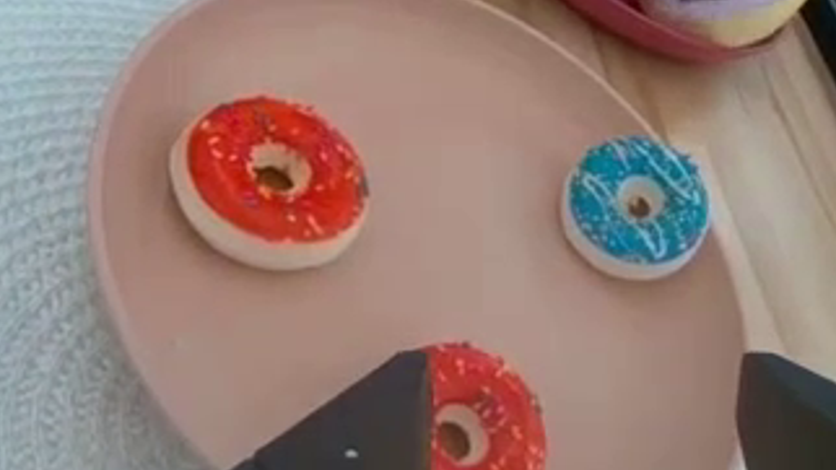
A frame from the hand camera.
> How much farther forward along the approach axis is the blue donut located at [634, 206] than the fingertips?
16.4 centimeters
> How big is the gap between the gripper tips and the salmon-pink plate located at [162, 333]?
11.9 centimeters
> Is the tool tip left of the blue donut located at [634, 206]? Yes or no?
yes
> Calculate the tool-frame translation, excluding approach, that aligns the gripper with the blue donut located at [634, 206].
2.6 centimeters right, 2.8 centimeters down
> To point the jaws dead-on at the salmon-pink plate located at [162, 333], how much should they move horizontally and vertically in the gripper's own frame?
9.0 centimeters left, 2.8 centimeters down
